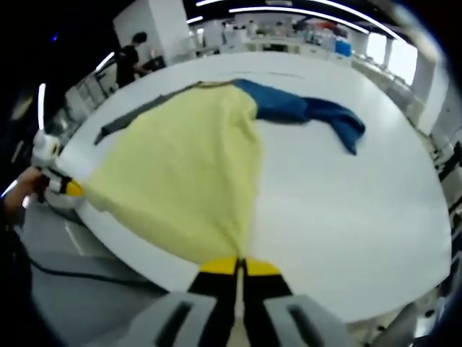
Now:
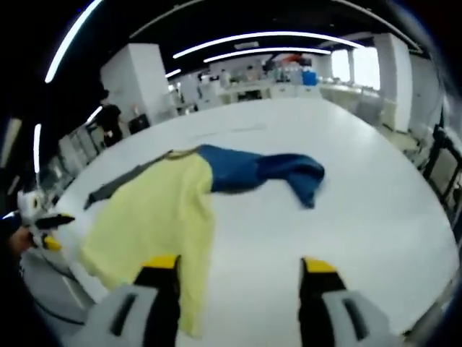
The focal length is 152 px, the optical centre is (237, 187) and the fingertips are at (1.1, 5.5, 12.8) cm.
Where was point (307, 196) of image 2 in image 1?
[350, 143]
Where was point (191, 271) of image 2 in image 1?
[237, 195]
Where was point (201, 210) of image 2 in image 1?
[248, 132]
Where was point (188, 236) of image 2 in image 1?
[233, 156]
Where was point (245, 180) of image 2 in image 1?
[294, 113]
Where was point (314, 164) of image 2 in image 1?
[356, 118]
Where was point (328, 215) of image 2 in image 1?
[368, 166]
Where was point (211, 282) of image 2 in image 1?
[259, 210]
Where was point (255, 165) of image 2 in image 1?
[303, 103]
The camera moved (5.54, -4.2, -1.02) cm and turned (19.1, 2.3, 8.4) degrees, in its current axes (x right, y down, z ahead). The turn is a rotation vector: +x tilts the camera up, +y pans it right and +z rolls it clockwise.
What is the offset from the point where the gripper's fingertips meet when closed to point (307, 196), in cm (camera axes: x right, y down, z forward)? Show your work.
Same point in image 1: (350, 143)
Lens distortion: too large to triangulate
Estimated depth ≈ 21.4 cm
Right of the camera ≈ 10.6 cm
Down from the camera ≈ 1.3 cm
Offset = (right, down, depth) - fingertips = (10.6, 1.3, 21.4) - (1.1, 5.5, 12.8) = (9.5, -4.2, 8.6) cm
Is that point where the fingertips would close? no
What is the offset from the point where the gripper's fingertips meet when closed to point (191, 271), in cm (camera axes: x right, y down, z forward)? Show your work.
Same point in image 1: (237, 195)
Lens distortion: too large to triangulate
Estimated depth ≈ 16.1 cm
Right of the camera ≈ -5.6 cm
Down from the camera ≈ 10.3 cm
Offset = (right, down, depth) - fingertips = (-5.6, 10.3, 16.1) - (1.1, 5.5, 12.8) = (-6.7, 4.8, 3.3) cm
Is that point where the fingertips would close? no
